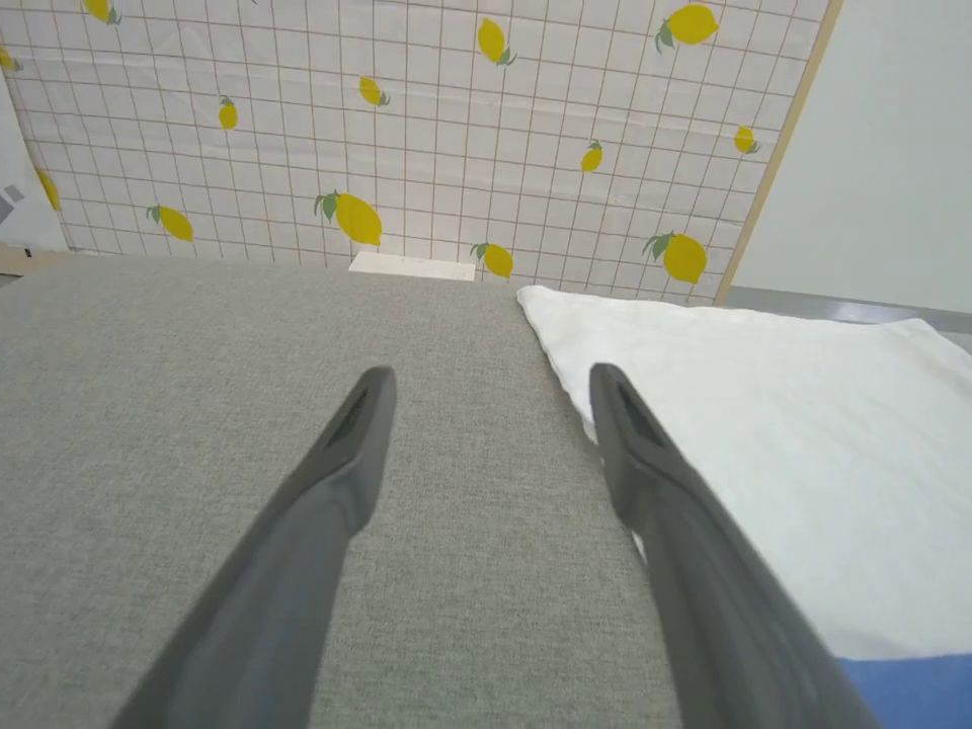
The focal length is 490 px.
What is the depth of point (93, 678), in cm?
15.1
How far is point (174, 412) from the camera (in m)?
0.25
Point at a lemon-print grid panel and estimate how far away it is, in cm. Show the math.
Pixel: (437, 123)
Edge pixels: (29, 151), (776, 151)
Size in pixels = 776 - 29 = 747 px
Real size ≈ 128.5 cm
Distance from the camera = focal length · real size / size in pixels = 490 · 128.5 / 747 = 84.3 cm
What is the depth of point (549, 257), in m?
0.91
